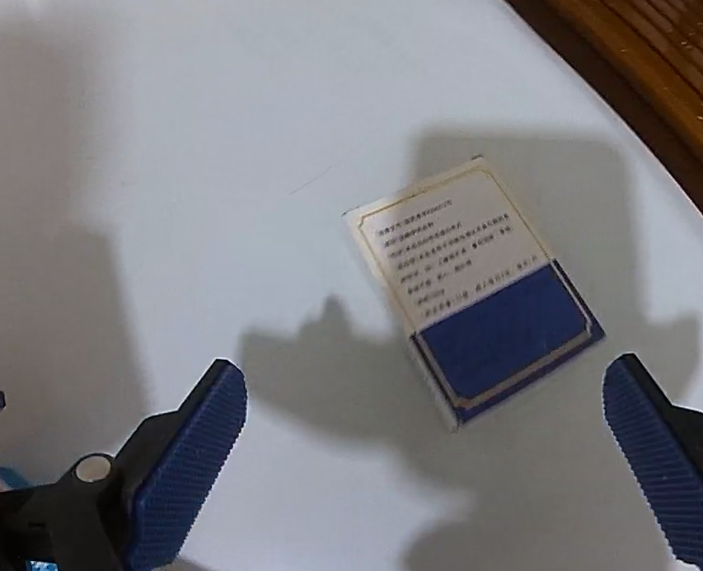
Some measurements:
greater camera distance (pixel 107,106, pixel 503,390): Pixel 107,106
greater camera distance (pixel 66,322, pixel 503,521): Pixel 66,322
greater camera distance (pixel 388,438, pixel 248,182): Pixel 248,182
